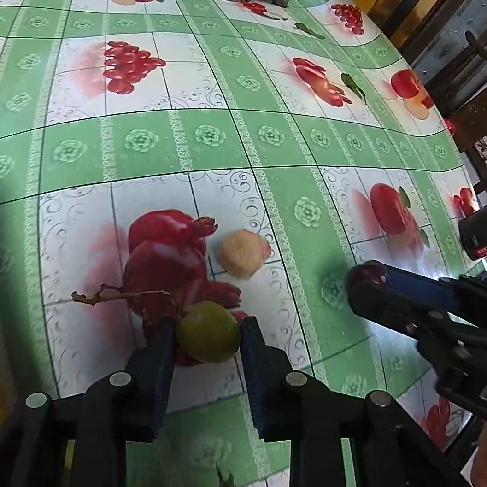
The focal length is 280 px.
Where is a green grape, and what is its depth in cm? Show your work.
Pixel: (207, 331)
Edge pixels: (193, 358), (226, 308)
Size in the image = sqrt((226 - 193)**2 + (358 - 308)**2) = 60 px
True size ~ 2.5 cm
Distance = focal length * true size / size in the image = 280 * 2.5 / 60 = 11.7 cm
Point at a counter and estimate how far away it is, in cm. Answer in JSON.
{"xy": [138, 143], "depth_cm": 17.5}
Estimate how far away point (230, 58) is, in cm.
23.6
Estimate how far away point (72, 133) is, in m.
0.167
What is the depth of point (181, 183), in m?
0.172
